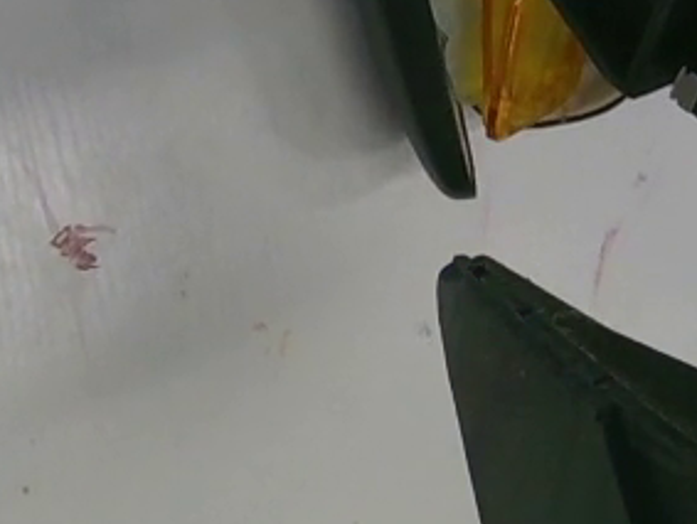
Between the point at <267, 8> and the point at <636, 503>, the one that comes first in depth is the point at <636, 503>.
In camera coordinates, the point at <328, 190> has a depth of 31 cm.
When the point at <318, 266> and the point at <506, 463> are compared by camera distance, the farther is the point at <318, 266>.
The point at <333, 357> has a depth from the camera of 32 cm.
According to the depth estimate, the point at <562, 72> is 30 cm from the camera.
